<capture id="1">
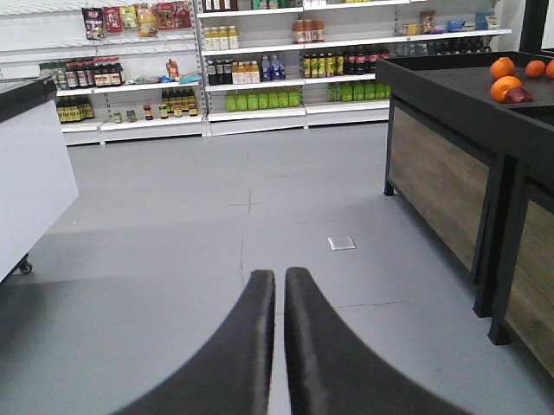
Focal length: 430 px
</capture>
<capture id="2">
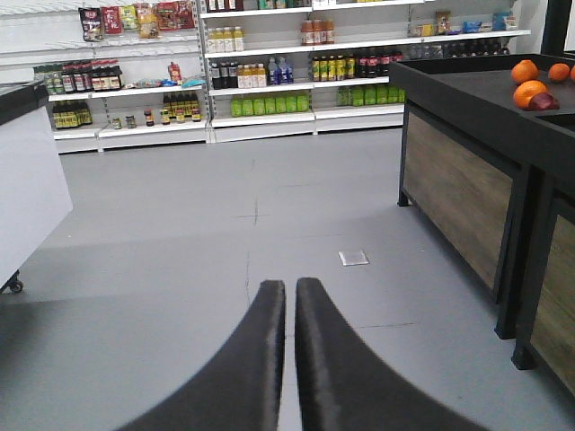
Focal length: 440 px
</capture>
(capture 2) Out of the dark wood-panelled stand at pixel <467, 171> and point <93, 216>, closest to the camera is the dark wood-panelled stand at pixel <467, 171>.
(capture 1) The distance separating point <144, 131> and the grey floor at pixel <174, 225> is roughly 6 ft.
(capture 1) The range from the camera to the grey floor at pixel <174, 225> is 7 ft.
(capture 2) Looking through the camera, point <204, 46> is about 13 ft away.
